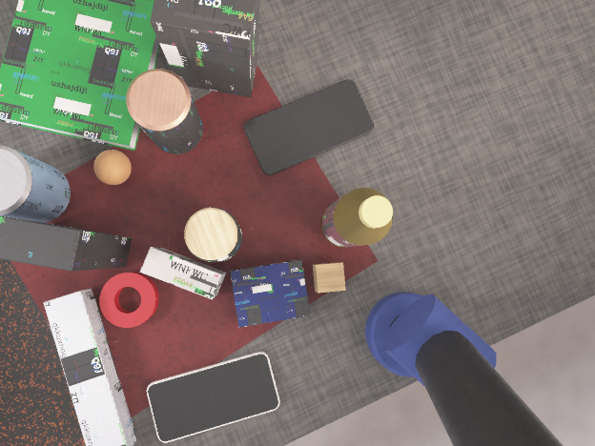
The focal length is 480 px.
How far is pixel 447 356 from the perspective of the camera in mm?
406

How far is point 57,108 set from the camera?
0.573 m

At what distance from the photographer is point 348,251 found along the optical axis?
620 mm

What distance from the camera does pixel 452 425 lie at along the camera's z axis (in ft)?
1.091

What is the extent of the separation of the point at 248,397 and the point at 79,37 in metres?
0.488

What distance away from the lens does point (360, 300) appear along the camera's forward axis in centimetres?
61.7

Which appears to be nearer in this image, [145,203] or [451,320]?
[451,320]

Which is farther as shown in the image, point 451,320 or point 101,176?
point 101,176

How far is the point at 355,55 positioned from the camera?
64.0 cm

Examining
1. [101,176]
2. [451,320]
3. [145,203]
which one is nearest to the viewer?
[451,320]

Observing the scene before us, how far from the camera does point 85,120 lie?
575 mm

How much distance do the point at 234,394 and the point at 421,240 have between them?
12.22 inches

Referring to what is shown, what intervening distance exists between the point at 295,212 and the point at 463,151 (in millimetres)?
244

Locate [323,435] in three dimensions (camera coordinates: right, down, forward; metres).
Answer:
(0.060, 0.485, 1.086)

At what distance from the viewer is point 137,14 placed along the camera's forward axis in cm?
58.9

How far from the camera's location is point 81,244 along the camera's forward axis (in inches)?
16.96

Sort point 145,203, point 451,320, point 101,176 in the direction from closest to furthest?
point 451,320 → point 101,176 → point 145,203

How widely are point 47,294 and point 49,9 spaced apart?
1.146 ft

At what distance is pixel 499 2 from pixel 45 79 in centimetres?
60.7

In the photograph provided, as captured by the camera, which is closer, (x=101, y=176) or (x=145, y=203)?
(x=101, y=176)

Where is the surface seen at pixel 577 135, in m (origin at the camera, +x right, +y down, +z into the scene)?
(0.387, -0.121, 0.660)

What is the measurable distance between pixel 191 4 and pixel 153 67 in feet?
0.588

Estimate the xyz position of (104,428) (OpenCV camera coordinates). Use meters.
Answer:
(-0.220, 0.234, 0.542)
